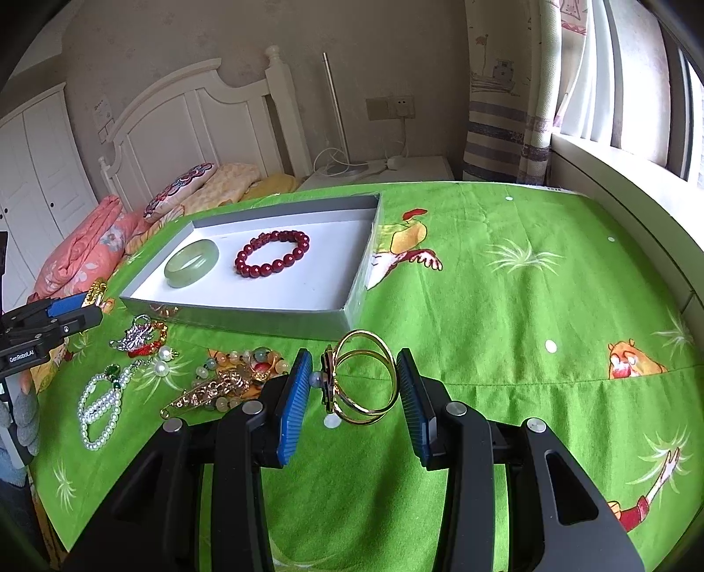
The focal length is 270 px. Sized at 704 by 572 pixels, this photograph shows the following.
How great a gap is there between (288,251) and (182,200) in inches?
33.45

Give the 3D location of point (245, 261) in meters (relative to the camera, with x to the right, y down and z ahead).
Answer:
(-0.118, -0.032, 0.276)

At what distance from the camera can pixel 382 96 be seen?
0.797 metres

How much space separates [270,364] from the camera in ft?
0.561

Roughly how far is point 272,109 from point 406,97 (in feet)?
1.711

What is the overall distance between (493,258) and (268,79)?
1.025m

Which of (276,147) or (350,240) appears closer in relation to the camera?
(350,240)

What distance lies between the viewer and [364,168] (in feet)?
2.912

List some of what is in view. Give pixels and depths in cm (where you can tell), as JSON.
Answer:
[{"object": "green cartoon-print cloth", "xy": [506, 308], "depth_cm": 17.4}, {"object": "gold coil bracelet", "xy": [387, 357]}]

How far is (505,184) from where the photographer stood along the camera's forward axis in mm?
328

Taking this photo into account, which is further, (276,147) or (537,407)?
(276,147)

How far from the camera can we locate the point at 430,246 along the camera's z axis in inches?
9.48

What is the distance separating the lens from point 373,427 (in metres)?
0.134

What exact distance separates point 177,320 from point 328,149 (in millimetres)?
895

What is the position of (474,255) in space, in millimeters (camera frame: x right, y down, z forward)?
(108, -32, 225)

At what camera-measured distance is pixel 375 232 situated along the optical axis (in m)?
0.227

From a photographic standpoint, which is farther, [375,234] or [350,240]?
[350,240]

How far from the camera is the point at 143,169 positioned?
110.8 centimetres
